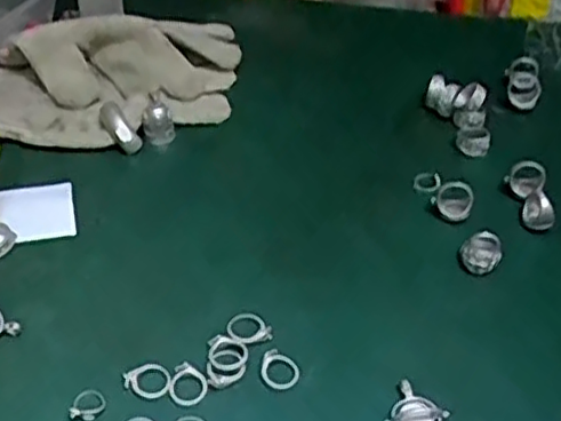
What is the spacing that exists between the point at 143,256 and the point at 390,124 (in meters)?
0.24

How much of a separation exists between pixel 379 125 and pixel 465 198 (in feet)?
0.39

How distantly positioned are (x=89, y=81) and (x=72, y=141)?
65mm

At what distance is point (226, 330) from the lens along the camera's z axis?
45.1 cm

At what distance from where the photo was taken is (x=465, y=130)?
607 millimetres

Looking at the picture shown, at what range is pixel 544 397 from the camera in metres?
0.44

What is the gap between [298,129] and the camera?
61.0 centimetres

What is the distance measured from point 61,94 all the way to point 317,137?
20.9cm

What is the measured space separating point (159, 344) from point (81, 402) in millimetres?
56

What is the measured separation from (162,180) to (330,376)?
210mm

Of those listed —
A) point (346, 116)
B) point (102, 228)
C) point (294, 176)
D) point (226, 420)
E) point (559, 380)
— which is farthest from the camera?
point (346, 116)

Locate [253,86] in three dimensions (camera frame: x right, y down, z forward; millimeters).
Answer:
(-23, -105, 646)

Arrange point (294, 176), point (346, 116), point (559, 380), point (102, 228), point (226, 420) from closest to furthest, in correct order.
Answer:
point (226, 420)
point (559, 380)
point (102, 228)
point (294, 176)
point (346, 116)

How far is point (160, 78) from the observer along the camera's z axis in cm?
62.0

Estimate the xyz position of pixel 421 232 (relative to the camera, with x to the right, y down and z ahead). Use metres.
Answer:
(0.097, 0.016, 0.529)

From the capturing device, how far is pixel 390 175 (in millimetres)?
575

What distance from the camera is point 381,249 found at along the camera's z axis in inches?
20.45

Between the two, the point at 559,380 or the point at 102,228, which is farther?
the point at 102,228

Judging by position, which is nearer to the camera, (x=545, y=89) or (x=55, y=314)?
(x=55, y=314)

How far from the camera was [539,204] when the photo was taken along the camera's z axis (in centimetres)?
52.2

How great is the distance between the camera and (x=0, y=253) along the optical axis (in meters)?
0.49

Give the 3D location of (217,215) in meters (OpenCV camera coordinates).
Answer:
(-0.045, 0.004, 0.541)

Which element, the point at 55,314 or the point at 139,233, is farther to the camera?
the point at 139,233
